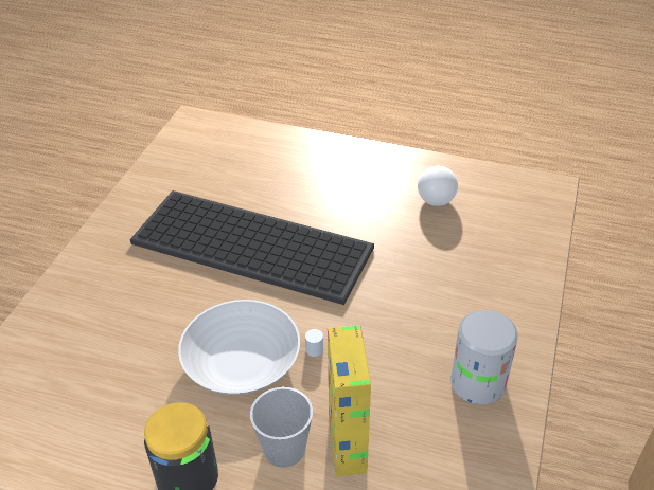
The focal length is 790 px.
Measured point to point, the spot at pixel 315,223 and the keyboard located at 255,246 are 0.12 metres apart.
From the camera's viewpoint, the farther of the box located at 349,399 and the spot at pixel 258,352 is the spot at pixel 258,352.
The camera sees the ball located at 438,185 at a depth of 1.27 metres.
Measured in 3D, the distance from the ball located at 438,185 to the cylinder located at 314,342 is 0.36 metres.
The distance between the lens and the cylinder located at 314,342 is 1.07 metres.
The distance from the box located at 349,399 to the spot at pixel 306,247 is 0.41 metres.
